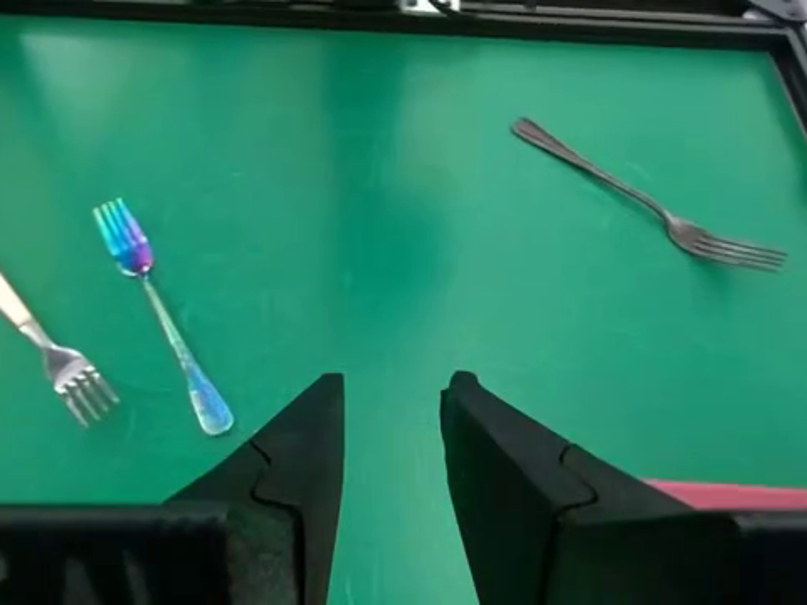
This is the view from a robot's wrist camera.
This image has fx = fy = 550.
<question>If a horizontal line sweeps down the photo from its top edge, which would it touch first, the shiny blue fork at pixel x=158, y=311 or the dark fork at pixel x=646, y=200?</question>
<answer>The dark fork</answer>
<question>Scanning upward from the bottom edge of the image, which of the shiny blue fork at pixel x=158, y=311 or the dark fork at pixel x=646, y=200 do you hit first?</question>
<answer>The shiny blue fork</answer>
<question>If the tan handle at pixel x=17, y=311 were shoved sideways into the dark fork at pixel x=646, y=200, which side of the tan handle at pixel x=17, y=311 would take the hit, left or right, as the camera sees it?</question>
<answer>Right</answer>
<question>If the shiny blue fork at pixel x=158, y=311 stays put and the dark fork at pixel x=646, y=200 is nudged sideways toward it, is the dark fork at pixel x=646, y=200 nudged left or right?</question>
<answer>Left</answer>
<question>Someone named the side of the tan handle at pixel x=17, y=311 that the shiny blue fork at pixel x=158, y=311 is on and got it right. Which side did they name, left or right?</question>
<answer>Right</answer>
